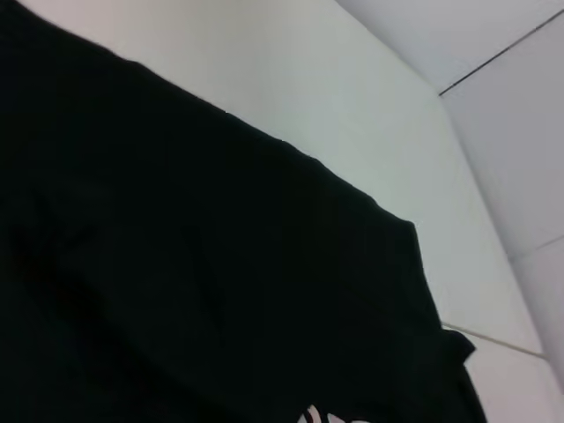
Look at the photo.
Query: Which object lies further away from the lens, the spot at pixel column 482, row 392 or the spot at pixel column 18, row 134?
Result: spot at pixel column 482, row 392
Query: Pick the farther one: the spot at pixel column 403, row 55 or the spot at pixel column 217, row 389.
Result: spot at pixel column 403, row 55
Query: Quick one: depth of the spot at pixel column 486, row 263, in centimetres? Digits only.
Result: 82.6
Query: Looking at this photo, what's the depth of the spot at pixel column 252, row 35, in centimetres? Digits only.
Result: 62.4
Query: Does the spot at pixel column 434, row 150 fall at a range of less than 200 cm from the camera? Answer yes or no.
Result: yes
